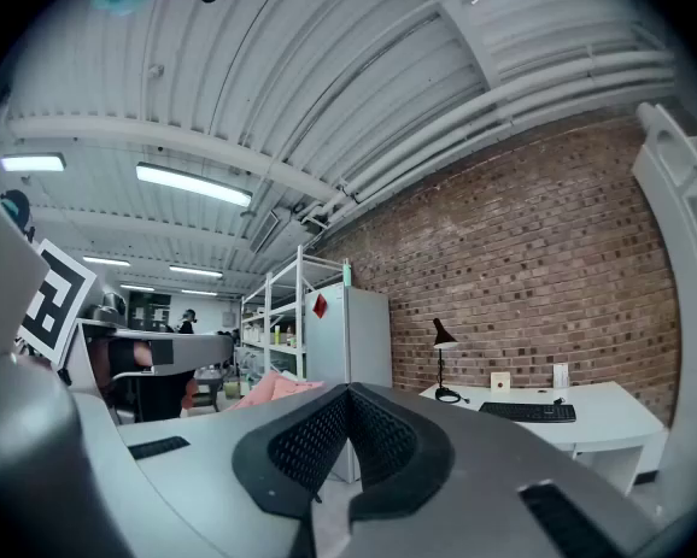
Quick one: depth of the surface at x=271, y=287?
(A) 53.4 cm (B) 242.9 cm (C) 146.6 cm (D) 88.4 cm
(B) 242.9 cm

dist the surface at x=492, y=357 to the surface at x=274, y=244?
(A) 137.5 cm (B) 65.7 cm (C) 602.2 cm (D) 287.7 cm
(D) 287.7 cm

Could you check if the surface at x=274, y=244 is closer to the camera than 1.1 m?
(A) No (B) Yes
(A) No

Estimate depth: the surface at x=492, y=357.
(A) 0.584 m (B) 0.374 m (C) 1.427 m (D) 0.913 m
(D) 0.913 m

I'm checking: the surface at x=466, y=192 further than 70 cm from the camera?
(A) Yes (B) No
(A) Yes

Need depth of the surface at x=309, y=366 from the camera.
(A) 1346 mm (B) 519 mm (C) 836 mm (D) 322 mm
(A) 1346 mm

